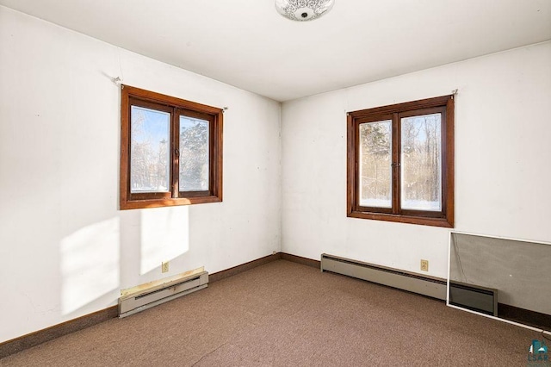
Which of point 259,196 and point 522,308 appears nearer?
point 522,308

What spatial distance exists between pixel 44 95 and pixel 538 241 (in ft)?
14.4

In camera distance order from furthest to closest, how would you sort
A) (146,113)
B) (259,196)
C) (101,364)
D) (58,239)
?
(259,196) > (146,113) > (58,239) > (101,364)

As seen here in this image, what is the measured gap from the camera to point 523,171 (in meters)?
2.56

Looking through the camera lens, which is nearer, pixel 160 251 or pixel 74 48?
pixel 74 48

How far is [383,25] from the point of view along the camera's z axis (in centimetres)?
223

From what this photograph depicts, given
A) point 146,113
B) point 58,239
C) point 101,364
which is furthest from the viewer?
point 146,113

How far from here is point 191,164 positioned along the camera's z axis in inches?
132

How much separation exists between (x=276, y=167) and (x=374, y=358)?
3.02m

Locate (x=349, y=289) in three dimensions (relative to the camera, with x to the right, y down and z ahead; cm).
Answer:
(89, 126, 326)

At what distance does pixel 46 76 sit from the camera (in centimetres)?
220

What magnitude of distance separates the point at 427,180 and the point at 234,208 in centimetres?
244

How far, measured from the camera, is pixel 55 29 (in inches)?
88.5

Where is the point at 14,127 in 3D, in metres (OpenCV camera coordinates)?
(-1.96, -0.42, 2.05)

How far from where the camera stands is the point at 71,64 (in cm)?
233

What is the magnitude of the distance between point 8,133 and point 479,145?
13.5 feet

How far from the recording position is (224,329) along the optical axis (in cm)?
235

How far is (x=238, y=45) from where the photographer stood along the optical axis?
2.58m

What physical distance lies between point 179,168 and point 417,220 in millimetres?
2832

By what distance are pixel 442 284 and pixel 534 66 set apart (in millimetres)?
2267

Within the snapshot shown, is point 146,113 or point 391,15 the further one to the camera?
point 146,113

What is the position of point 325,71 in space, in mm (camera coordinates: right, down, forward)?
(576, -1307, 3180)

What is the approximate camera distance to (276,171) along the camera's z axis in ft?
14.7
